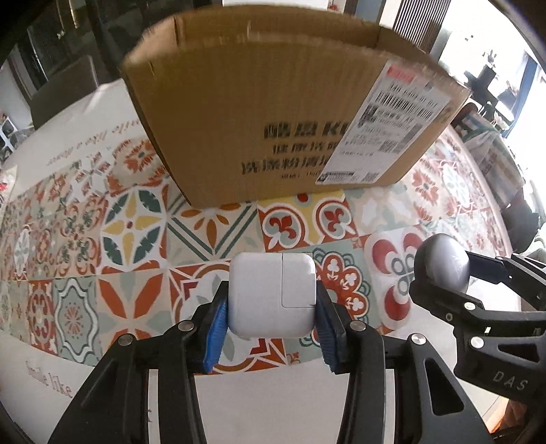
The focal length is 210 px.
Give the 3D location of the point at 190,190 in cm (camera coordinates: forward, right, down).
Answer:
(16.1, -6.7, -2.6)

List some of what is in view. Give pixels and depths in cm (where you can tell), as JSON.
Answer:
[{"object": "colourful tile-pattern cloth", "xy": [135, 233], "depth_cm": 18.2}, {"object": "striped cloth", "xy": [494, 150]}, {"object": "cardboard box", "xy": [273, 101], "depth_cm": 9.9}, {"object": "white square power adapter", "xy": [273, 294], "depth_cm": 9.7}]

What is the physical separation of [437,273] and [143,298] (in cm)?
23.0

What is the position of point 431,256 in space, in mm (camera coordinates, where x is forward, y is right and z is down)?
(106, 101, 21)

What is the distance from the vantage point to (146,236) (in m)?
0.182

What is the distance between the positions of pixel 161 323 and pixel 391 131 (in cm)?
24.4

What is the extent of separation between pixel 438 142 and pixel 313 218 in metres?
0.317

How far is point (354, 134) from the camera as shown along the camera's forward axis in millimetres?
133

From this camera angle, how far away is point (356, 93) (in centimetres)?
9.8

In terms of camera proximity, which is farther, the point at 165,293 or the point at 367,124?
the point at 165,293

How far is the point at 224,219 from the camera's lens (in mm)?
193

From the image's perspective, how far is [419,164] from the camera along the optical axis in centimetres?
24.9

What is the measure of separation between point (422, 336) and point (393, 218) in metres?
0.170

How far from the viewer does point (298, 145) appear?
137mm

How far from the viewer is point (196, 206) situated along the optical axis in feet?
0.617

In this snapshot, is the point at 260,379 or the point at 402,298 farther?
the point at 402,298

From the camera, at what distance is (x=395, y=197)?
0.218 m

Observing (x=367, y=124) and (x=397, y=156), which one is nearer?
(x=367, y=124)
